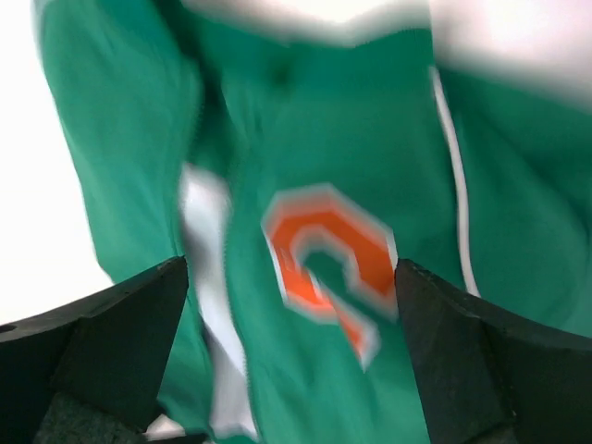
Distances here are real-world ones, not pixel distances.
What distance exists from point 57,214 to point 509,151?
1.340ft

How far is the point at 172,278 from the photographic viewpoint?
132mm

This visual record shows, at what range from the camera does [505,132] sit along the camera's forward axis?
0.596 feet

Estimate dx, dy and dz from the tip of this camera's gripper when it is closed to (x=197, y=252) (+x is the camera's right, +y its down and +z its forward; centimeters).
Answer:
(-8.3, 0.9, 15.4)

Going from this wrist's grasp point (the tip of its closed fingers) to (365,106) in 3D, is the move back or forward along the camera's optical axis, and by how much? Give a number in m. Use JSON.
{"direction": "forward", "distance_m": 0.054}

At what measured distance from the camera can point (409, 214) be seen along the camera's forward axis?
0.21m

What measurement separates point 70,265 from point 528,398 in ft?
1.48

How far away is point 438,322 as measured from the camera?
0.332ft

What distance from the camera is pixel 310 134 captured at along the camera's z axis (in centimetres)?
21.8

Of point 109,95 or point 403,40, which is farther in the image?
point 109,95

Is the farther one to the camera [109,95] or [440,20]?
[109,95]

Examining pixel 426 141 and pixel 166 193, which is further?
pixel 166 193

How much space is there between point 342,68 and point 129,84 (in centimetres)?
15.6

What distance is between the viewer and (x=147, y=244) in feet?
1.01

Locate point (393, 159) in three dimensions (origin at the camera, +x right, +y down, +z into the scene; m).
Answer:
(0.051, -0.034, 0.206)

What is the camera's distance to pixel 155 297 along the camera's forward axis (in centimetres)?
11.8

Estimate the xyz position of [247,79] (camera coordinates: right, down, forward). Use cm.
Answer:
(-3.6, -8.8, 22.7)

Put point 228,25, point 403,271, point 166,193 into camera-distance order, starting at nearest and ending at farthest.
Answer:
point 403,271 → point 228,25 → point 166,193

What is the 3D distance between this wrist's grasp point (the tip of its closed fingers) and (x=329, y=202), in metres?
0.09

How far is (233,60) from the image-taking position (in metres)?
0.23

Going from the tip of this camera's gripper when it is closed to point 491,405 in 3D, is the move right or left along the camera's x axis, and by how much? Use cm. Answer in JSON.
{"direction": "right", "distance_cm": 4.4}

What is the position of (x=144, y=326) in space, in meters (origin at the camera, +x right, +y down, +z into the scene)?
(-0.049, 0.033, 0.110)

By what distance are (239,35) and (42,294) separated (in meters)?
0.43

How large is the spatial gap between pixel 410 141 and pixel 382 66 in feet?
0.14

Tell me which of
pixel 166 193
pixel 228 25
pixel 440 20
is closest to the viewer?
pixel 440 20

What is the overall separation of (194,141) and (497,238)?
0.670 ft

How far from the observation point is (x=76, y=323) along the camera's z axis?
0.08m
